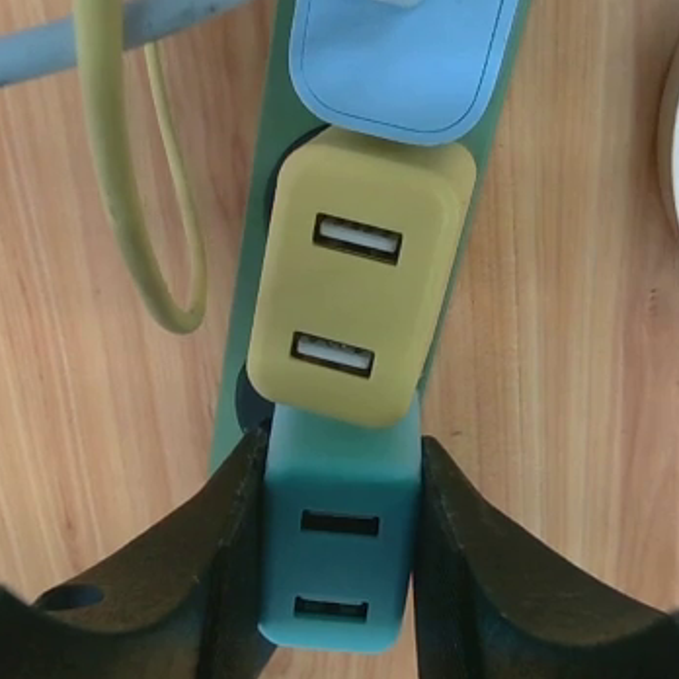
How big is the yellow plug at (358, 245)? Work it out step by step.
Real size ≈ 3.9 cm
Edge pixels: (315, 411), (386, 143)
Size in the image = √((386 - 315)² + (411 - 143)²) = 277 px
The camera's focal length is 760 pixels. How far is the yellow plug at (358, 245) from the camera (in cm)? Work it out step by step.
Depth = focal length · real size / size in the image = 760 · 3.9 / 277 = 10.7 cm
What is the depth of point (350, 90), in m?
0.10
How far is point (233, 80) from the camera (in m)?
0.18
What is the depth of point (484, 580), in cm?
7.8
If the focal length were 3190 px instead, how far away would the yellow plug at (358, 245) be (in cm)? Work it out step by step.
Depth = focal length · real size / size in the image = 3190 · 3.9 / 277 = 44.9 cm
